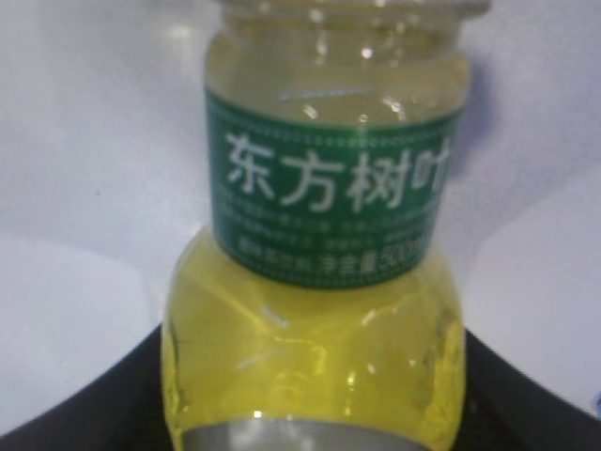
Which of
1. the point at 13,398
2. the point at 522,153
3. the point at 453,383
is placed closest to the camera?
the point at 453,383

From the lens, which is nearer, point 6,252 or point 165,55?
point 165,55

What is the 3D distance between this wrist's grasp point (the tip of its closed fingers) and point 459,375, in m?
0.04

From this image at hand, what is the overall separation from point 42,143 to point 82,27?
1.24 inches

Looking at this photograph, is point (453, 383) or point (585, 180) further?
point (585, 180)

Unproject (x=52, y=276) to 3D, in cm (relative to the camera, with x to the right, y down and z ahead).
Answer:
(-7.3, 2.0, 13.7)

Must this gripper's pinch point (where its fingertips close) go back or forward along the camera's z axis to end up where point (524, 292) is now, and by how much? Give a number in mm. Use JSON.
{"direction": "forward", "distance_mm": 19}

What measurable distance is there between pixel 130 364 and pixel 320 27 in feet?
0.26

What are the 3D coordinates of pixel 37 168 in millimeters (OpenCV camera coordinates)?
(-66, -10, 116)

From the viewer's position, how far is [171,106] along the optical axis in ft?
0.35

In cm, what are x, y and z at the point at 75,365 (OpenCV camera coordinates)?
(-7.8, 5.4, 16.1)

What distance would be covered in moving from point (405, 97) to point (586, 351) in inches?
4.39

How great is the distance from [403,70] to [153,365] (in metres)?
0.08

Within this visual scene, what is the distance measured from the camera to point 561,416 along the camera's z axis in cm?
7.0

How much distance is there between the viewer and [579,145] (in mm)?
110

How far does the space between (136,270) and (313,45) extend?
0.08 metres

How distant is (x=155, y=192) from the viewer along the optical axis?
4.71 inches

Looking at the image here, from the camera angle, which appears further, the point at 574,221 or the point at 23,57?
the point at 574,221

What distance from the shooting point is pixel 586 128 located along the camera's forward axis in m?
0.11

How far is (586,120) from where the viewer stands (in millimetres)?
107

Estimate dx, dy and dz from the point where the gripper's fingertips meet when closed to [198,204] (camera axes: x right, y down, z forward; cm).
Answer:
(-2.9, -3.3, 0.1)

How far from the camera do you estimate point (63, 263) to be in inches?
5.29

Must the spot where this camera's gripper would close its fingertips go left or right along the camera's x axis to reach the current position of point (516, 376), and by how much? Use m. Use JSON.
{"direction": "right", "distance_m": 0.036}

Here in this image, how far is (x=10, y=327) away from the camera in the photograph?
15.0 cm

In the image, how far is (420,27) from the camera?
9.9cm

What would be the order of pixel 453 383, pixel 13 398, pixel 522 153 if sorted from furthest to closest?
pixel 13 398 → pixel 522 153 → pixel 453 383

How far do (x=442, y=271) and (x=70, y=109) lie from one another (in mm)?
106
